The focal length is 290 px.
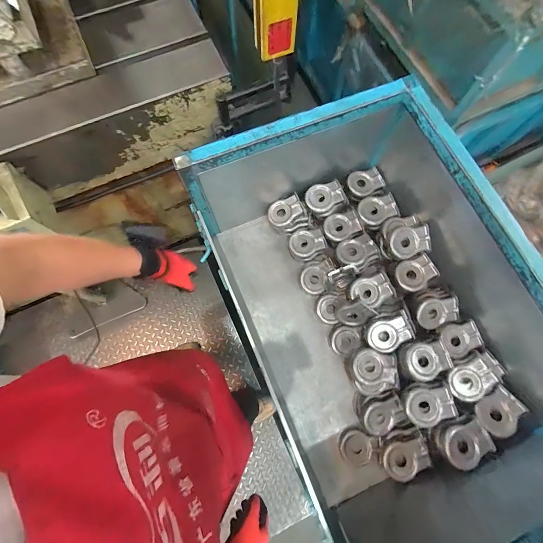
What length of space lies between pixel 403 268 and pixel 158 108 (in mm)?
787

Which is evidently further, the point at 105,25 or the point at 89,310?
the point at 89,310

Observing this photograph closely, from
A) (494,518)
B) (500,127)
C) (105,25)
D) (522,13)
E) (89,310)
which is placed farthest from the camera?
(500,127)

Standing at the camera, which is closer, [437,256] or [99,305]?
[437,256]

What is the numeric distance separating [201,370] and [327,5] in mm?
1816

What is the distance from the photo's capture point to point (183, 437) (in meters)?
0.341

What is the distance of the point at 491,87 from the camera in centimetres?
91.6

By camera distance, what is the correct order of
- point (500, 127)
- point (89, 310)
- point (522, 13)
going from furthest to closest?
1. point (500, 127)
2. point (89, 310)
3. point (522, 13)

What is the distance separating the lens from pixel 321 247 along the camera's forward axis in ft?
3.130

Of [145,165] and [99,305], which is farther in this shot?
[99,305]

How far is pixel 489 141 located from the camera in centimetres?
141.1

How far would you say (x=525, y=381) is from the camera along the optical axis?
0.778m

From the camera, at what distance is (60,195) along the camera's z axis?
0.734 metres

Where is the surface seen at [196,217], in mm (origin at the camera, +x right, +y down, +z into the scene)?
(-214, -152, 813)

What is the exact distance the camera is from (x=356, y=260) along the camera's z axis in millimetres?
889

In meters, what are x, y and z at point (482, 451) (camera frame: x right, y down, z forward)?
(0.520, 0.444, 0.706)

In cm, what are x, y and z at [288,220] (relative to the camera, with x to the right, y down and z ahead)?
(5.7, -16.7, 93.8)

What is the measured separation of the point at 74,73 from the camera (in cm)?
60.4

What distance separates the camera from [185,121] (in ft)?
2.298

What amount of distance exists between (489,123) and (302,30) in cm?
113.3

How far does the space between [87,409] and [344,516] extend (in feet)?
2.780

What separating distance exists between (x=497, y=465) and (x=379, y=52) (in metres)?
1.592

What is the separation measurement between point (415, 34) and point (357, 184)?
0.572 m
